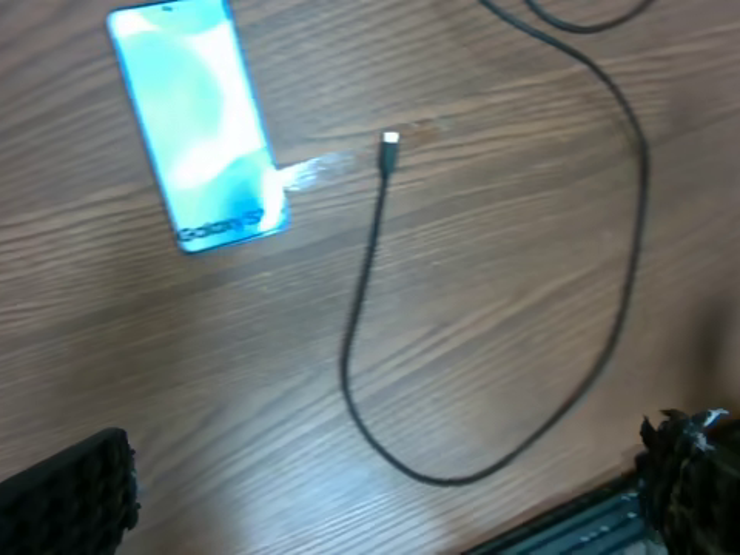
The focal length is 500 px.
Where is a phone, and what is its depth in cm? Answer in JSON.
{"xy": [174, 37], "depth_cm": 31.5}
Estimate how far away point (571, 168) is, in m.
0.41
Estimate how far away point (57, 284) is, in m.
0.32
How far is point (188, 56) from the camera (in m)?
0.32
